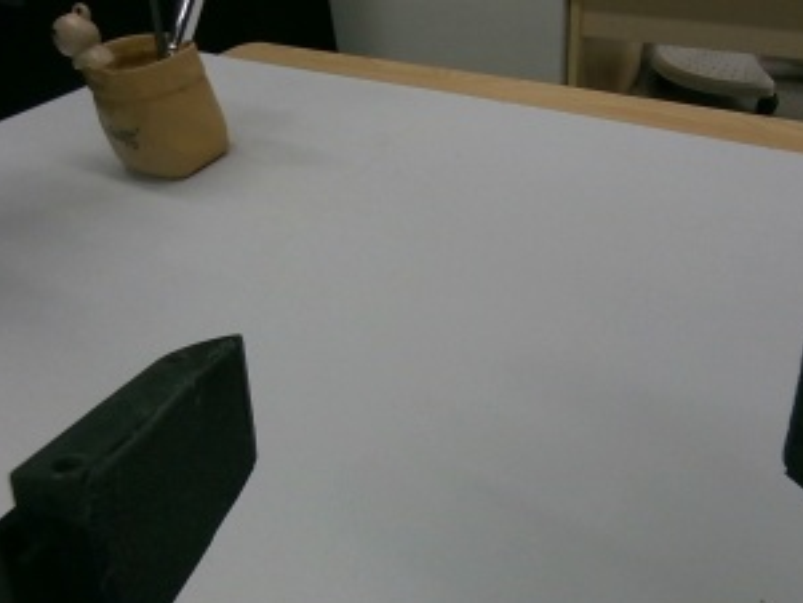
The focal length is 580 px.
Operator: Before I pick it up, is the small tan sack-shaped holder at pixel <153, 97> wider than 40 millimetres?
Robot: yes
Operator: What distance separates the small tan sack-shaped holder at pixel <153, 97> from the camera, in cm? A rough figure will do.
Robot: 37 centimetres
